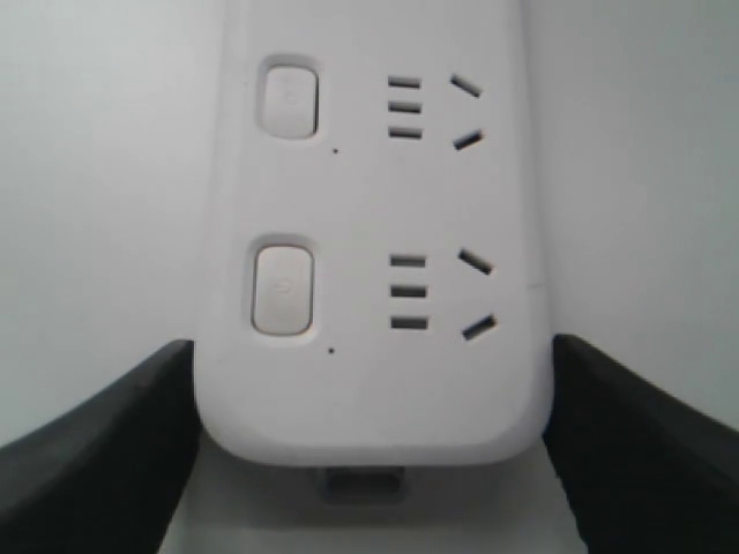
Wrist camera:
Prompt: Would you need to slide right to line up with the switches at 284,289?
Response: no

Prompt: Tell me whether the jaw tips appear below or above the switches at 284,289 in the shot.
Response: below

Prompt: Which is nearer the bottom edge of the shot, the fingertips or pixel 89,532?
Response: pixel 89,532

